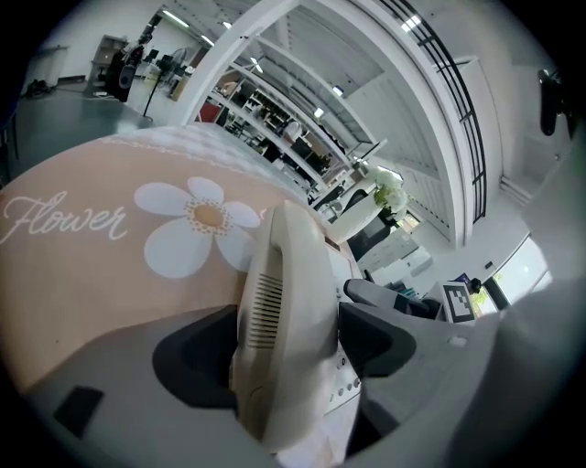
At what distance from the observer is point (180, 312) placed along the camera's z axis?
83 mm

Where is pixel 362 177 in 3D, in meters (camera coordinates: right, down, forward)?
(3.237, -2.593, 5.642)

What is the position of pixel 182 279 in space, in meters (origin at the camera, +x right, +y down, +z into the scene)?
(-0.094, 0.039, 0.100)

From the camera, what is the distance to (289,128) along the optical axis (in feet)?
6.670

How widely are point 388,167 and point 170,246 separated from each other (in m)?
4.584

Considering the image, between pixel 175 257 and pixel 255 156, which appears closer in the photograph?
pixel 175 257

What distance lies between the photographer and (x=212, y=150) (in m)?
0.283

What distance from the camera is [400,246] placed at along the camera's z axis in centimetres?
301.0

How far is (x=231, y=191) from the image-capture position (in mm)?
233

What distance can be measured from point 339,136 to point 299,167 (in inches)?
157.89

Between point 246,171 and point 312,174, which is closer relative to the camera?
point 246,171

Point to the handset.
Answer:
(283,293)

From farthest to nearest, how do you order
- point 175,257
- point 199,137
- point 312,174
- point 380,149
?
point 380,149 > point 312,174 > point 199,137 > point 175,257

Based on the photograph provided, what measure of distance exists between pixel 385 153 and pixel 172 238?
14.664 feet

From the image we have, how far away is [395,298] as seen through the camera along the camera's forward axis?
0.121 meters

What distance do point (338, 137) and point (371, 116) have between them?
110.70 inches

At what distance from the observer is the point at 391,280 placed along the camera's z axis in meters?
2.789

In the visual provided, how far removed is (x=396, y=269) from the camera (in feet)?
9.316
